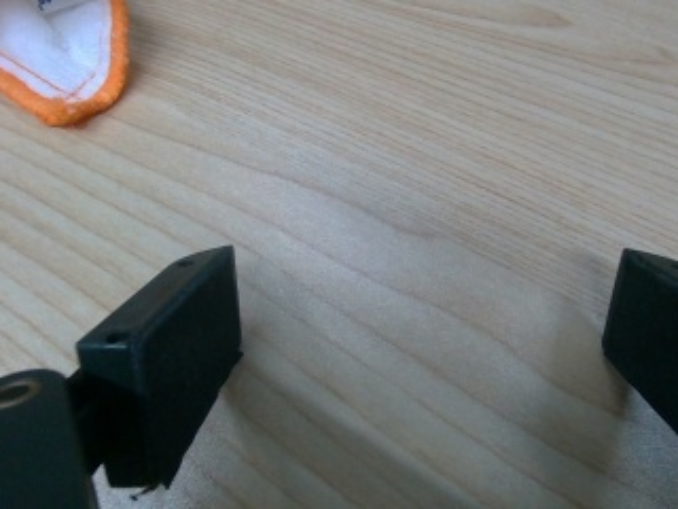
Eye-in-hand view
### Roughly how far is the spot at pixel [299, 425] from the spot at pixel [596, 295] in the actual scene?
around 7.2 cm

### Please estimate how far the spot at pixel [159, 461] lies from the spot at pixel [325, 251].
around 6.0 cm

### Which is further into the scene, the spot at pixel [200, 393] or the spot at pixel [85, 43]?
the spot at pixel [85, 43]

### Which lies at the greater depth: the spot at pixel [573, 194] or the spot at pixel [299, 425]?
the spot at pixel [573, 194]

